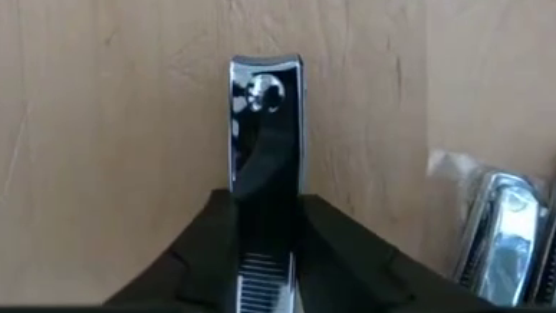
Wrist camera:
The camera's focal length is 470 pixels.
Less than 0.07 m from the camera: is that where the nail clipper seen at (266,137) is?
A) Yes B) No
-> B
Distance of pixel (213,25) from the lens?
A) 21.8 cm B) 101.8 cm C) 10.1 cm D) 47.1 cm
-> C
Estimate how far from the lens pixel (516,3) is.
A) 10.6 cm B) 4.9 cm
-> A
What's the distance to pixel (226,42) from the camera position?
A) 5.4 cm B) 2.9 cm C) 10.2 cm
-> C
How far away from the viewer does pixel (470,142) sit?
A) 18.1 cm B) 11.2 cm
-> B
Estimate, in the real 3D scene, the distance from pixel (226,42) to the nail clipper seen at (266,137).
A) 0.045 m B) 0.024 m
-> B
